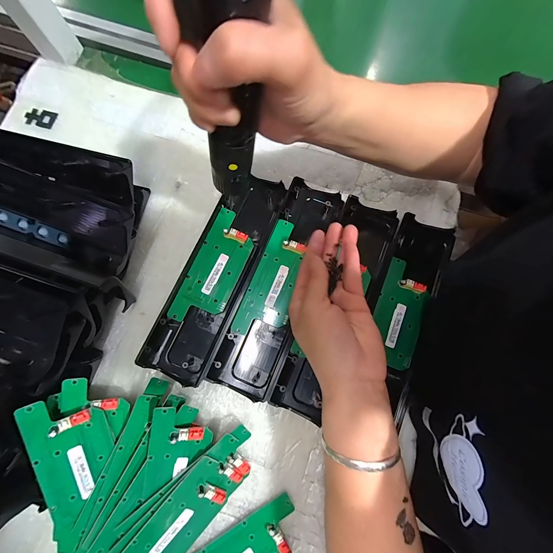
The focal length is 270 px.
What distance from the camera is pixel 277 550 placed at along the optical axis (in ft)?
0.839

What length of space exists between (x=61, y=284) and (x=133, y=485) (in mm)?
190

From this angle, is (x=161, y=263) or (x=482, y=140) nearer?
(x=482, y=140)

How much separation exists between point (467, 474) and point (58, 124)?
551mm

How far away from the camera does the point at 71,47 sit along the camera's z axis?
376mm

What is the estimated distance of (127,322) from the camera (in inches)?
11.96

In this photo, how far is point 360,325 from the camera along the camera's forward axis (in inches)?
8.79

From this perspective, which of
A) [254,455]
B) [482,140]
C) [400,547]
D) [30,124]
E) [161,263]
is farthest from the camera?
[30,124]

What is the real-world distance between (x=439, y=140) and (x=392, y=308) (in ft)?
0.553

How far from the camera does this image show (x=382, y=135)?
212 mm

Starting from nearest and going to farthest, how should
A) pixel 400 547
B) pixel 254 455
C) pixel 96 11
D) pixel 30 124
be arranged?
pixel 400 547
pixel 254 455
pixel 30 124
pixel 96 11

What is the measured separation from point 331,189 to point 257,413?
0.277 meters

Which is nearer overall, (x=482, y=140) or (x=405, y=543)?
(x=405, y=543)

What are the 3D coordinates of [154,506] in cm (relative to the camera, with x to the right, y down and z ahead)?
(-10.9, 20.5, 24.1)

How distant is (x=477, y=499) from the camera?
0.521 feet

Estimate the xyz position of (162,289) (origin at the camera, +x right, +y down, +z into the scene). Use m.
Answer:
(-0.130, 0.015, 0.309)

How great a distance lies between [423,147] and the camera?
9.32 inches

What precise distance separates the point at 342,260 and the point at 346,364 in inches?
3.94

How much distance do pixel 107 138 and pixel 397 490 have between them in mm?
480

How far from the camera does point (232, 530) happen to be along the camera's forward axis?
0.259m

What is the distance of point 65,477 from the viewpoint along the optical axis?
9.15 inches

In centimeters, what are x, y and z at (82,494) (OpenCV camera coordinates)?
(-17.0, 19.1, 23.7)
